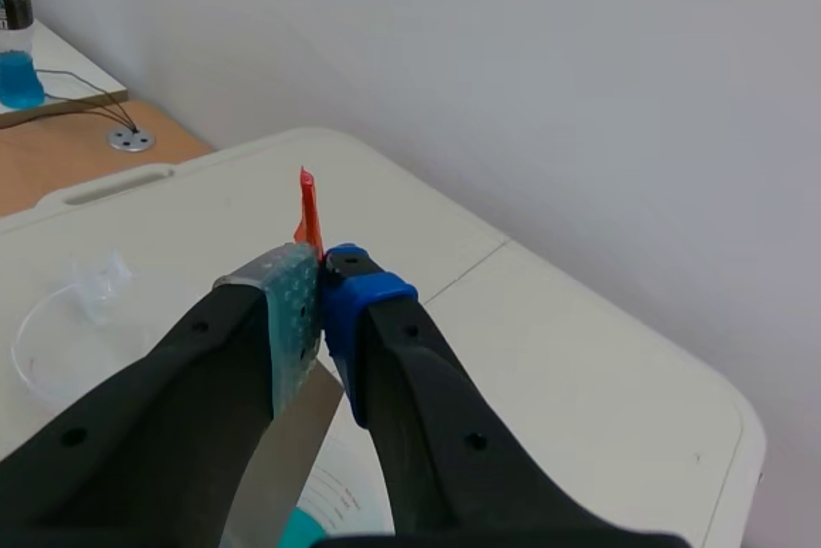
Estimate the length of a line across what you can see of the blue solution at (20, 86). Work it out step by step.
Physical size ≈ 9.1 cm
Endpoints: (20, 51), (20, 108)
Size in the image = 108 − 51 = 57 px
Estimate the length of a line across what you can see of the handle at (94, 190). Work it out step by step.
Physical size ≈ 12.9 cm
Endpoints: (38, 208), (172, 166)
Size in the image = √((172 − 38)² + (208 − 166)²) = 140 px
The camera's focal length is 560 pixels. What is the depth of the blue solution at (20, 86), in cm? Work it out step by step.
Depth = focal length × physical size / size in the image = 560 × 9.1 / 57 = 89.4 cm
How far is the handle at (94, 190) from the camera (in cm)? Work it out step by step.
Depth = focal length × physical size / size in the image = 560 × 12.9 / 140 = 51.6 cm
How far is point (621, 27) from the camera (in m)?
0.502
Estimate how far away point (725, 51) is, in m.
0.462
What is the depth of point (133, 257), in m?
0.436
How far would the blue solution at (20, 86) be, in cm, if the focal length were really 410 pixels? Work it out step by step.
Depth = focal length × physical size / size in the image = 410 × 9.1 / 57 = 65.5 cm
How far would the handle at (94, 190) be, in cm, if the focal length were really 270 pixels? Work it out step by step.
Depth = focal length × physical size / size in the image = 270 × 12.9 / 140 = 24.9 cm
